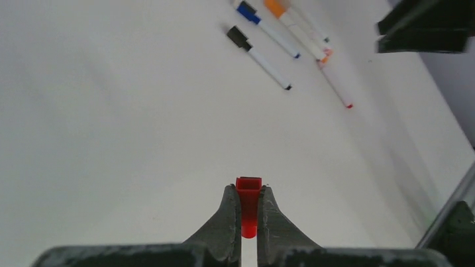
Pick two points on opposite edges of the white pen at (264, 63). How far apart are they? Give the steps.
True size ≈ 10.4 cm
Opposite edges: (230, 29), (290, 89)
Size in pixels = sqrt((290 - 230)^2 + (89 - 29)^2) = 85 px
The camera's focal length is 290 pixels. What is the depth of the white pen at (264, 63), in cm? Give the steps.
Distance from the camera = focal length * true size / size in pixels = 290 * 10.4 / 85 = 35.5 cm
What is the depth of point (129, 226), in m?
0.243
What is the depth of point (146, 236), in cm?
24.6
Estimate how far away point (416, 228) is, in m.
0.426
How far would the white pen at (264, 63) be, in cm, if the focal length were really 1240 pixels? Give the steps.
Distance from the camera = focal length * true size / size in pixels = 1240 * 10.4 / 85 = 151.7 cm
